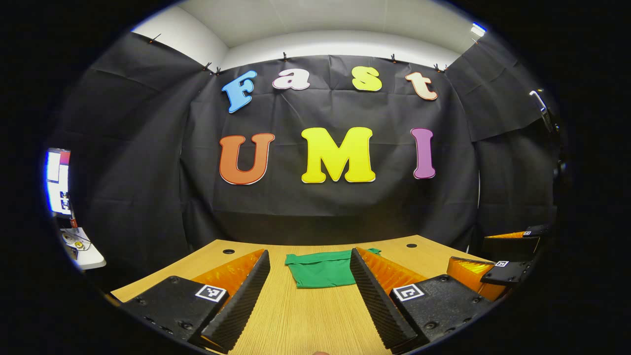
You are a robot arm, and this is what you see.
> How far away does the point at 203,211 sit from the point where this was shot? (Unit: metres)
0.722 metres
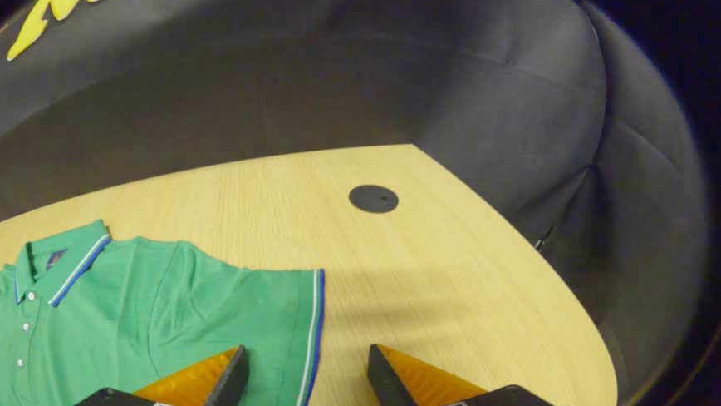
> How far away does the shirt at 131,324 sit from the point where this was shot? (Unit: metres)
0.114 metres
